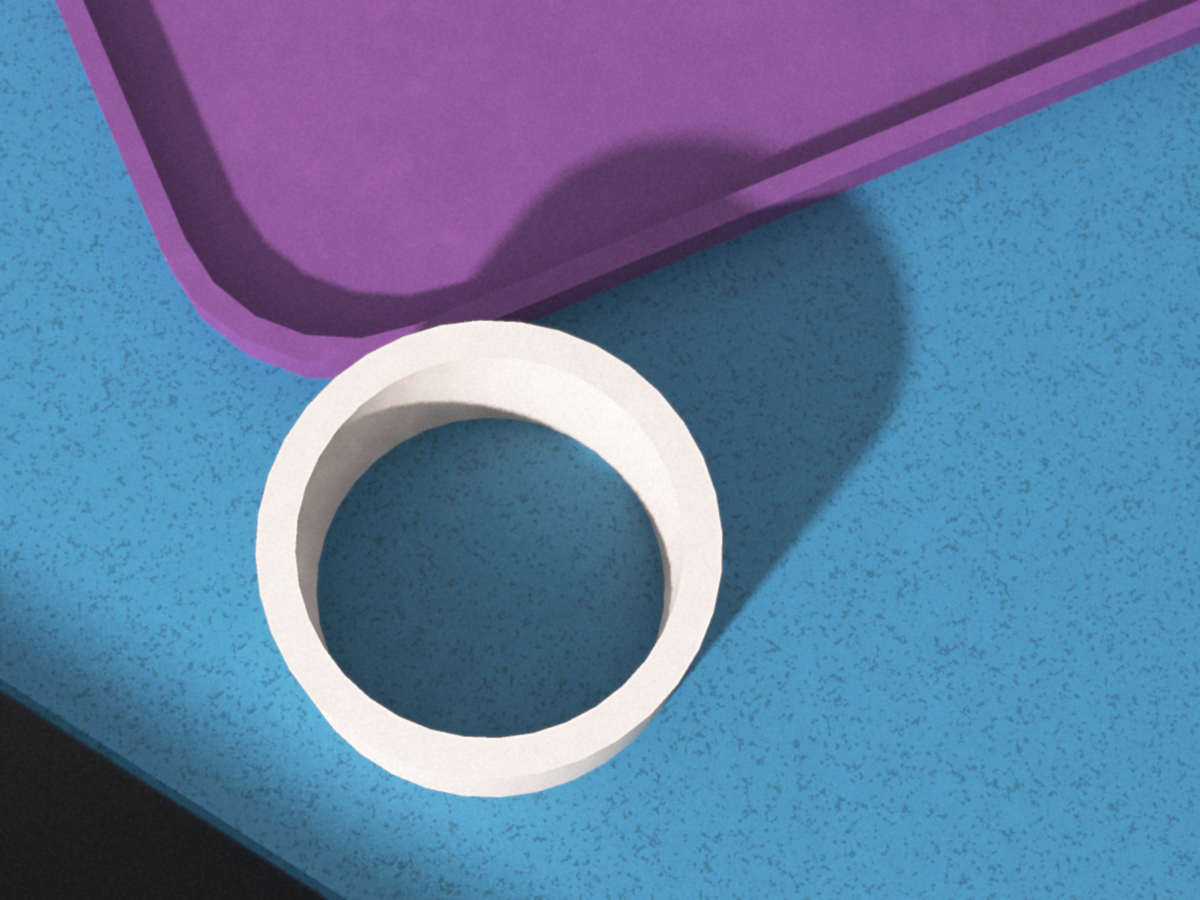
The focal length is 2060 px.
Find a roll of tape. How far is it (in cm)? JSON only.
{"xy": [469, 389], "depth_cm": 43.5}
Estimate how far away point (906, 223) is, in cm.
47.5
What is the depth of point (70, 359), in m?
0.46
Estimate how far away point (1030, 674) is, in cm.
45.1
